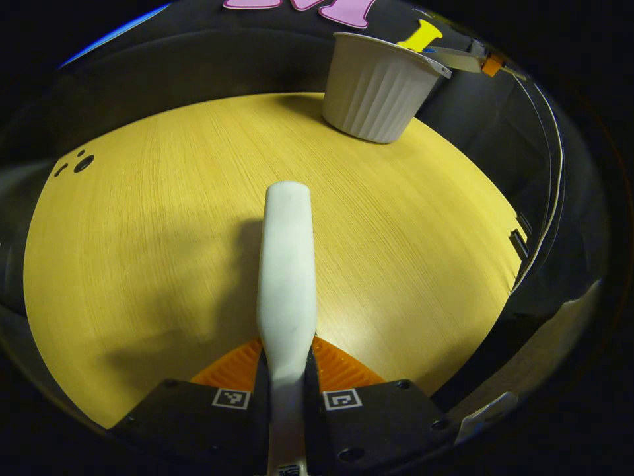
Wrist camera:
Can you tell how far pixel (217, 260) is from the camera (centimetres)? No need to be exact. 16 cm.
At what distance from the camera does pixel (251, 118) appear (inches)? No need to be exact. 10 in.
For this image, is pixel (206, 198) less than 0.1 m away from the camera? No.
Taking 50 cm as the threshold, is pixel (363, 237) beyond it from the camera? No.
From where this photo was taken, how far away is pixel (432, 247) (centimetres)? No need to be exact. 23 cm.
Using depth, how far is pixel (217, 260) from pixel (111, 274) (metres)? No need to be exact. 0.11 m.
